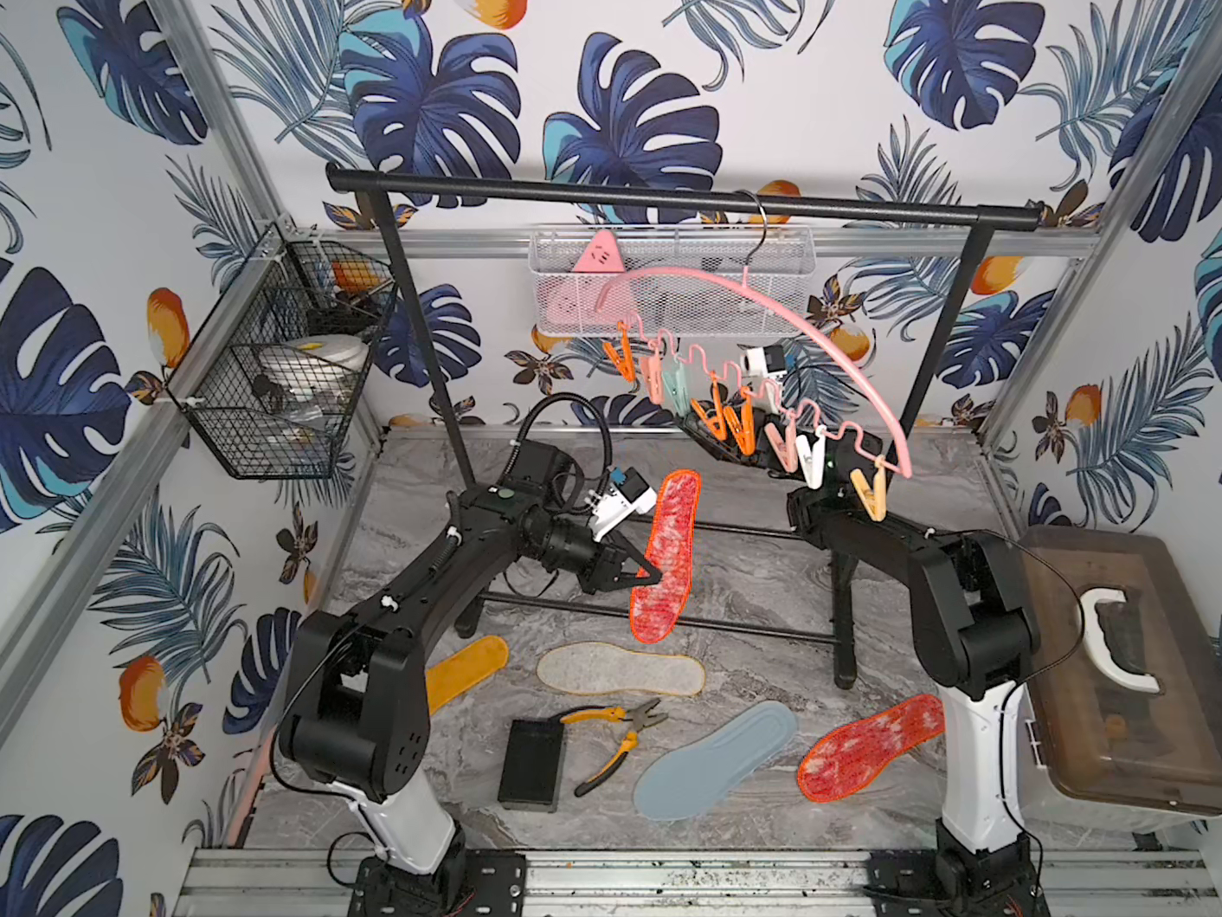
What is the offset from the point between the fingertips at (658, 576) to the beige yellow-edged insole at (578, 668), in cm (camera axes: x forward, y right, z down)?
12.0, -11.3, 14.7
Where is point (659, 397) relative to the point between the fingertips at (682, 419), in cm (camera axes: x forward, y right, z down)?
2.3, -2.7, -3.0
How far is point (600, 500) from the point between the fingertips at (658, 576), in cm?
13.1
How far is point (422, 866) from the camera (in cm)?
62.7
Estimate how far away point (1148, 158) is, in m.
0.85
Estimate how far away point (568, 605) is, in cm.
98.9
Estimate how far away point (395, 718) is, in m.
0.47
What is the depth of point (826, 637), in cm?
96.5
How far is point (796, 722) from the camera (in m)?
0.88
